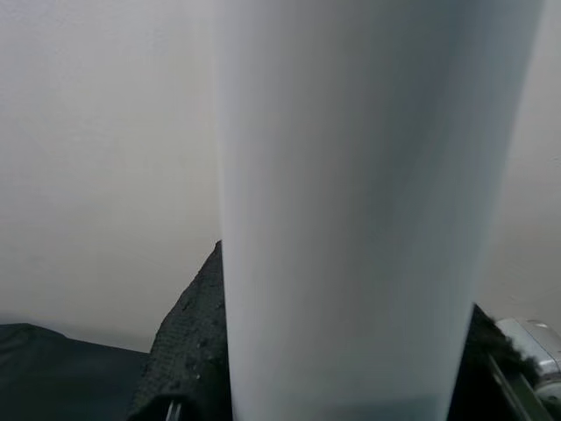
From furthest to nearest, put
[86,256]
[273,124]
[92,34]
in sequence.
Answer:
[86,256]
[92,34]
[273,124]

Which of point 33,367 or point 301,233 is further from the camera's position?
point 33,367

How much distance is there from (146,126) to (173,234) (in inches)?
4.48

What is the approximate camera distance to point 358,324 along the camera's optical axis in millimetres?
63

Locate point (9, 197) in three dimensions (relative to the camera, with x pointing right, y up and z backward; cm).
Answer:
(-30.6, 1.3, -39.0)

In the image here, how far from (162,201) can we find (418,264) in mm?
341

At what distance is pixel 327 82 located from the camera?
0.170 feet

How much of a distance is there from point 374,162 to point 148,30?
1.053 feet

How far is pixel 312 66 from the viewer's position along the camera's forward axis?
52 millimetres

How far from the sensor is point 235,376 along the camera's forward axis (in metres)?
0.06

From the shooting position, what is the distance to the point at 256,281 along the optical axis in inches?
2.57

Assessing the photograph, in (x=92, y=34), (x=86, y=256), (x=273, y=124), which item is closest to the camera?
(x=273, y=124)

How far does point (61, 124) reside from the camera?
0.35 m

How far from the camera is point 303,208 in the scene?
5.9 cm

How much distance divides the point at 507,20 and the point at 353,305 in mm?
49

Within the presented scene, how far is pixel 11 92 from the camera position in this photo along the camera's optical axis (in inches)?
13.53

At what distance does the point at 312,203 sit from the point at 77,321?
19.29 inches

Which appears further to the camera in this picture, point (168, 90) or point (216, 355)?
point (168, 90)

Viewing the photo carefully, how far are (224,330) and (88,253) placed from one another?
40.0 centimetres

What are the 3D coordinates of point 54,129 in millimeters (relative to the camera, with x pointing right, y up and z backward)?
(-230, 80, -353)

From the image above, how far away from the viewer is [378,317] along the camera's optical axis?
0.207 feet

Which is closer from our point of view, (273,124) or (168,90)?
(273,124)

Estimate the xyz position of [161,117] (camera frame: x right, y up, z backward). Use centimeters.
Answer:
(-11.6, 8.6, -33.4)
